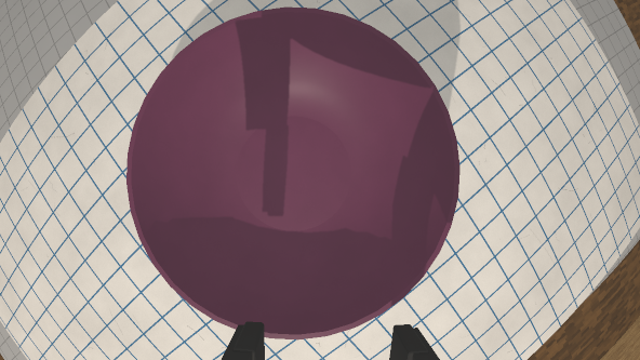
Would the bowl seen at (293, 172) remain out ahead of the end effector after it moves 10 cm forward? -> No.
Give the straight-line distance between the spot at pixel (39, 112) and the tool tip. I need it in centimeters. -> 27.3 cm.
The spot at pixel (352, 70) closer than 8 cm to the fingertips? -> No.
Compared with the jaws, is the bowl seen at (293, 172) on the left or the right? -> Left.
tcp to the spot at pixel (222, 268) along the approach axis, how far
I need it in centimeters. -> 4.3 cm.
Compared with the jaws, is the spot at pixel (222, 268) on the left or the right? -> Left.
